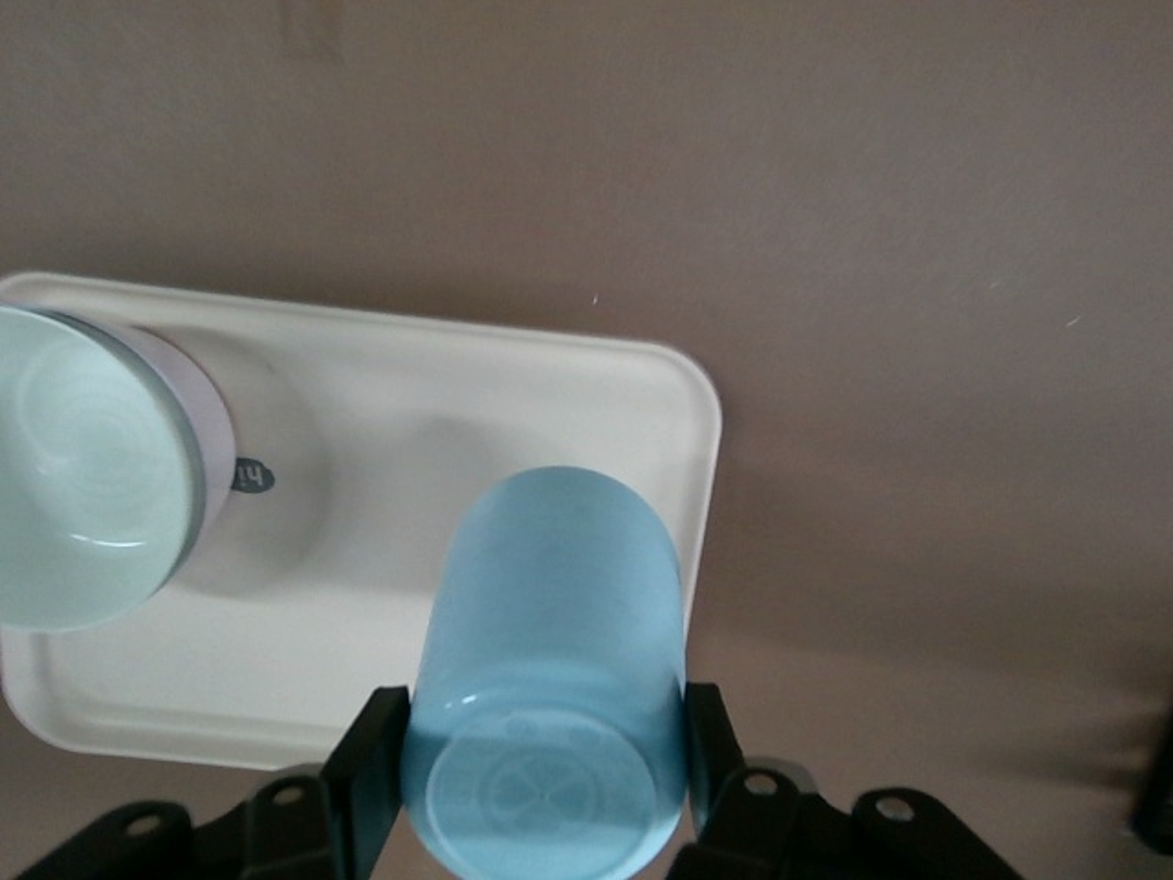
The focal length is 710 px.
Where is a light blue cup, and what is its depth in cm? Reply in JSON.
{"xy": [543, 752], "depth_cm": 13.0}
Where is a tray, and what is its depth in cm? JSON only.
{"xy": [376, 420], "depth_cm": 30.0}
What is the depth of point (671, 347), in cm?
29.4
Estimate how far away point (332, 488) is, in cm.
30.8
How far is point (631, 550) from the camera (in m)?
0.178
